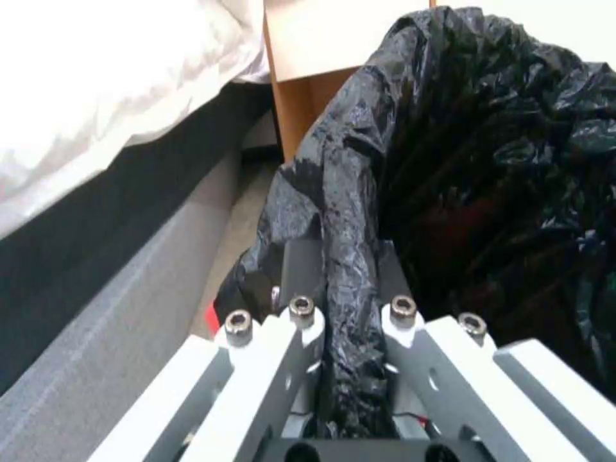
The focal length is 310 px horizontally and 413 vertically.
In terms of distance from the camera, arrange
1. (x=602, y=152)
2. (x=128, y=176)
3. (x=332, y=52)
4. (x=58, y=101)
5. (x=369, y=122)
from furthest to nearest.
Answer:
(x=332, y=52) > (x=128, y=176) > (x=58, y=101) > (x=602, y=152) > (x=369, y=122)

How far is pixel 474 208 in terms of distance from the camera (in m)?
0.208

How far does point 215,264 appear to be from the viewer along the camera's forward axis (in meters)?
0.771

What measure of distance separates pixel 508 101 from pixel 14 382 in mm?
492

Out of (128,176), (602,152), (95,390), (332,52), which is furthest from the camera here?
(332,52)

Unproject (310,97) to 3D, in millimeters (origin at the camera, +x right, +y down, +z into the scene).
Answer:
(0, -334, 1034)

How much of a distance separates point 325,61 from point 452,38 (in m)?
0.595

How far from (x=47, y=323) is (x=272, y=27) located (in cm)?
61.3

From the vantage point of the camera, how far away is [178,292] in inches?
22.81

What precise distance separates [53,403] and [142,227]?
217mm

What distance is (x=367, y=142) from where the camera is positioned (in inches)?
5.70

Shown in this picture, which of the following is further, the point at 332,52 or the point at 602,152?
the point at 332,52

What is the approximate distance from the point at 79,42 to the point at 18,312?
23.0cm

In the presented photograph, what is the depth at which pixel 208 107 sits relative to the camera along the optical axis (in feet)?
2.042

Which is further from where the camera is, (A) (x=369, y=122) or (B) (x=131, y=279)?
(B) (x=131, y=279)

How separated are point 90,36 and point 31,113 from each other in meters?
0.108

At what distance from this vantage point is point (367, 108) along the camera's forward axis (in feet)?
0.500

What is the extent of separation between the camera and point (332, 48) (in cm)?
71.2

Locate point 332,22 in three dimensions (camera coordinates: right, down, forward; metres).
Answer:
(0.049, -0.348, 0.690)

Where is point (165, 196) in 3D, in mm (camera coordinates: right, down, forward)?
(-253, -47, 545)

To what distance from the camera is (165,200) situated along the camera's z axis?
1.794ft

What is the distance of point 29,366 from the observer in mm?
342

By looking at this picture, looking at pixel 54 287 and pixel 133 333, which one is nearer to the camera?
pixel 54 287
